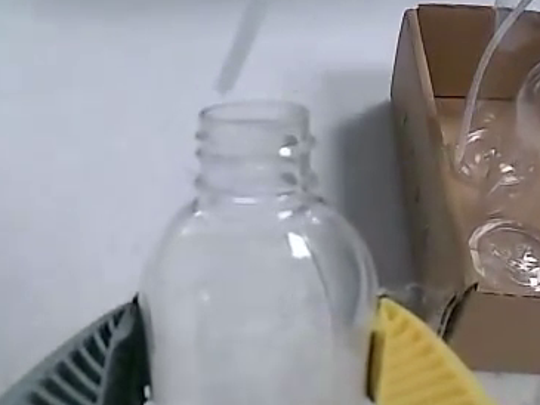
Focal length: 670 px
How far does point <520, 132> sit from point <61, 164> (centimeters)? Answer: approx. 19.4 cm
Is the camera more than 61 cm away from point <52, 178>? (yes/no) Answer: no
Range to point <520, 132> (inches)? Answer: approx. 9.2 in
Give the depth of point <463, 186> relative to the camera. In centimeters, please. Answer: approx. 30.0 cm
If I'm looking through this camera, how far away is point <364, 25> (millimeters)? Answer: approx. 378 mm
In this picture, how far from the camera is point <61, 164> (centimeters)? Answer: approx. 30.3 cm
